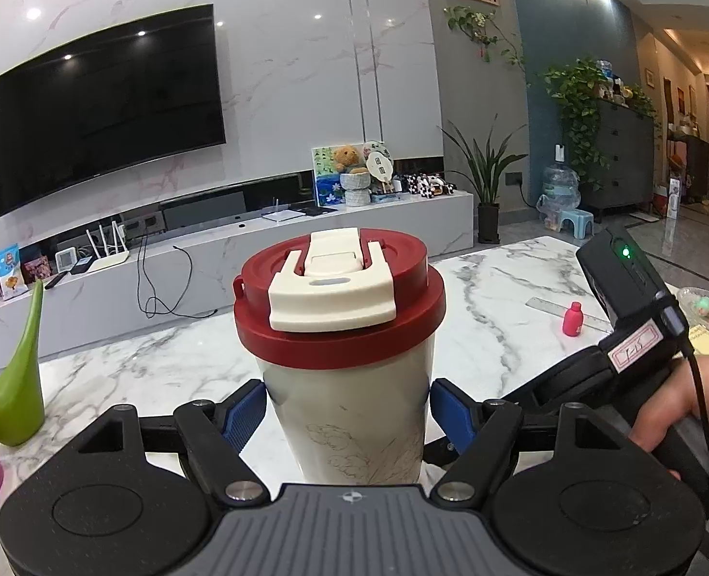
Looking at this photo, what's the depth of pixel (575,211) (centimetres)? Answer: 202.0 cm
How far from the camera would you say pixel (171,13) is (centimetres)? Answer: 105.7 cm
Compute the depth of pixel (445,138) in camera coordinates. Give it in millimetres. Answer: 1869 mm
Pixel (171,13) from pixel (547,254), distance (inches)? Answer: 65.2 in
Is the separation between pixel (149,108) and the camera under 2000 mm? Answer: Yes
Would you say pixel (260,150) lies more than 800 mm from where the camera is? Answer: Yes
